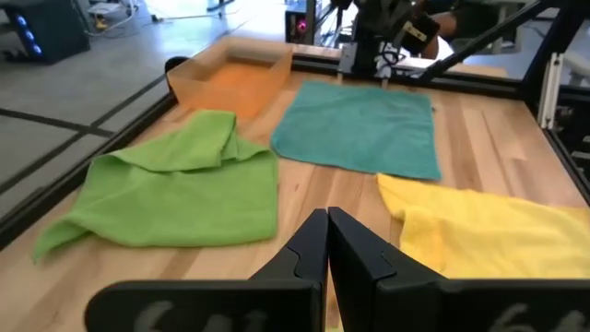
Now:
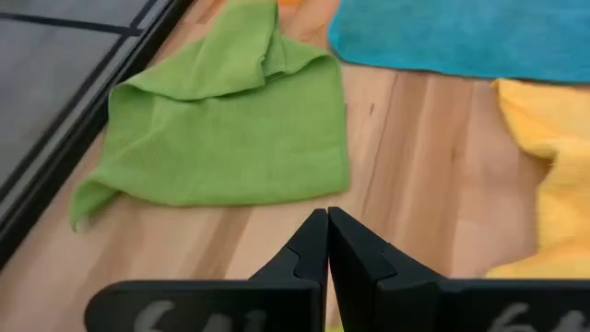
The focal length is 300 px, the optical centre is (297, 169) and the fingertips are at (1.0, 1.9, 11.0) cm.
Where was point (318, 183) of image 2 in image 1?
[254, 232]
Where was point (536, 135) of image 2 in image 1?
[400, 206]
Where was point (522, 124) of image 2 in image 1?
[391, 200]
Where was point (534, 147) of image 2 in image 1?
[397, 212]
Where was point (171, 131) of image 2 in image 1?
[142, 191]
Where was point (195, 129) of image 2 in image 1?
[162, 191]
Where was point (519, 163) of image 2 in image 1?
[390, 224]
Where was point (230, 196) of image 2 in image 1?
[184, 239]
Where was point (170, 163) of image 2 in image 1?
[137, 213]
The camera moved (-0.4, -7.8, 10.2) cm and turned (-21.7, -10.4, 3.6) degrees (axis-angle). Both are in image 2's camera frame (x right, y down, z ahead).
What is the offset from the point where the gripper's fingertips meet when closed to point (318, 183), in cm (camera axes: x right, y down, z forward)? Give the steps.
Same point in image 1: (254, 232)
Lens distortion: small
Without the rotation = (254, 232) rotated by (21.7, 10.4, -3.6) degrees = (310, 117)
Disparity in y = 117 - 183 = -66 px
Pixels from centre = 117 - 169 = -52 px
Depth = (focal length × move down - pixels from centre × move ahead) / disparity = (300 × (-7.8) - (-52) × 10.2) / (-66) = (-2340 - (-530.4)) / (-66) = -1809.6 / (-66) = 27.4 cm
Right of the camera = (x - centre x) × depth / focal length = (318 - 297) × 27.4 / 300 = 1.9 cm
Down from the camera = (y - centre y) × depth / focal length = (183 - 169) × 27.4 / 300 = 1.3 cm
Offset = (right, down, depth) - fingertips = (1.9, 1.3, 27.4) - (1.0, 1.9, 11.0) = (0.9, -0.6, 16.4) cm
If I closed now, would that point be between the fingertips? no
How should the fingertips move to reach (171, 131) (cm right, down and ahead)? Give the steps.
Same point in image 1: (142, 191)
Lens distortion: small
Without the rotation = (142, 191) rotated by (21.7, 10.4, -3.6) degrees = (200, 85)
Disparity in y = 85 - 131 = -46 px
Pixels from centre = 85 - 169 = -84 px
Depth = (focal length × move down - pixels from centre × move ahead) / disparity = (300 × (-7.8) - (-84) × 10.2) / (-46) = (-2340 - (-856.8)) / (-46) = -1483.2 / (-46) = 32.2 cm
Right of the camera = (x - centre x) × depth / focal length = (171 - 297) × 32.2 / 300 = -13.5 cm
Down from the camera = (y - centre y) × depth / focal length = (131 - 169) × 32.2 / 300 = -4.1 cm
Offset = (right, down, depth) - fingertips = (-13.5, -4.1, 32.2) - (1.0, 1.9, 11.0) = (-14.5, -6.0, 21.2) cm
If I closed now, would that point be between the fingertips? no
